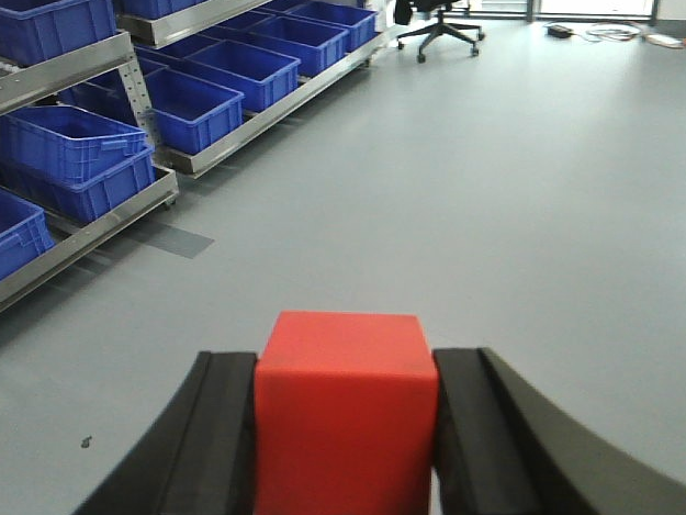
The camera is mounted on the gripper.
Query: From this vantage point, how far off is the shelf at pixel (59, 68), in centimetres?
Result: Close to 148.2 centimetres.
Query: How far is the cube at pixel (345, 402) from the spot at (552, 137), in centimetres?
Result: roughly 259.5 centimetres
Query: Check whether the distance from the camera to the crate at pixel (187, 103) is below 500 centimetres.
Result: Yes.
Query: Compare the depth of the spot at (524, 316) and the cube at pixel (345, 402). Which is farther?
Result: The spot at (524, 316) is the farther one.
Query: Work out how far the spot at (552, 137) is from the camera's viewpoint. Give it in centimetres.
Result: 244.7 centimetres.
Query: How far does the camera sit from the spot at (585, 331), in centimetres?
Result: It's roughly 151.8 centimetres from the lens.
